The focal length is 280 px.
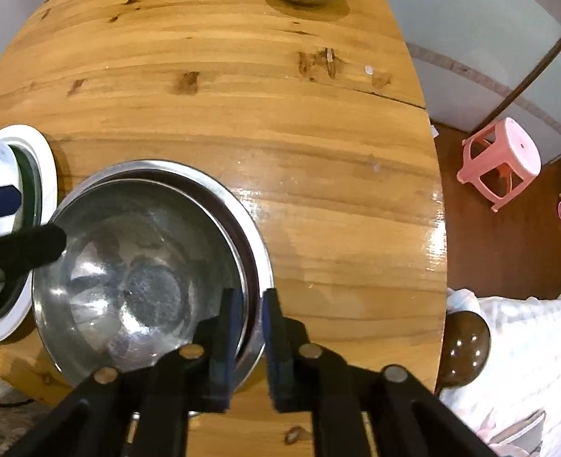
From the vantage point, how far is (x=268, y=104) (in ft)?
0.708

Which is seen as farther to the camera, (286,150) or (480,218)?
(480,218)

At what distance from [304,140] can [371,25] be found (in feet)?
0.686

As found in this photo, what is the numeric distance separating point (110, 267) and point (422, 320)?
8.30 inches

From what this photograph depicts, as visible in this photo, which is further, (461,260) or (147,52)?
(461,260)

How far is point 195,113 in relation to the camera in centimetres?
20.8

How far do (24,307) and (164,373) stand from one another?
0.179 meters

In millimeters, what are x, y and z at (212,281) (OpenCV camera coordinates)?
(-32, 26, 131)

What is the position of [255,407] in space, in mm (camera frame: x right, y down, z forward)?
(-14, 120, 160)

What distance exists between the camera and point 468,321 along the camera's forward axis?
29.1 centimetres

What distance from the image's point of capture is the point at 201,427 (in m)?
0.152

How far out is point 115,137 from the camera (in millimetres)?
197

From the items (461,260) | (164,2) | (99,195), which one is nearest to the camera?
(99,195)

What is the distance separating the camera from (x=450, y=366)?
27.7cm

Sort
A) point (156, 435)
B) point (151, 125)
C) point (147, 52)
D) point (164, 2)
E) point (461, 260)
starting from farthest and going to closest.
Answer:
point (461, 260) > point (164, 2) > point (147, 52) > point (151, 125) > point (156, 435)

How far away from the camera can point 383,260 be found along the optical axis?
19.3 cm

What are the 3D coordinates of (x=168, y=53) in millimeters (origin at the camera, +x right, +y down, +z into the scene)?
(-108, -175, 224)

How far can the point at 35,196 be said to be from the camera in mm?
156

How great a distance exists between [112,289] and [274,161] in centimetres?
14.0

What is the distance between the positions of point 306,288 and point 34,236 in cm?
15.8

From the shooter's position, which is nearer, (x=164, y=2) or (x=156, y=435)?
(x=156, y=435)

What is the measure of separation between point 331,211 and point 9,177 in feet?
0.897

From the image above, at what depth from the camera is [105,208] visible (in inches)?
4.77
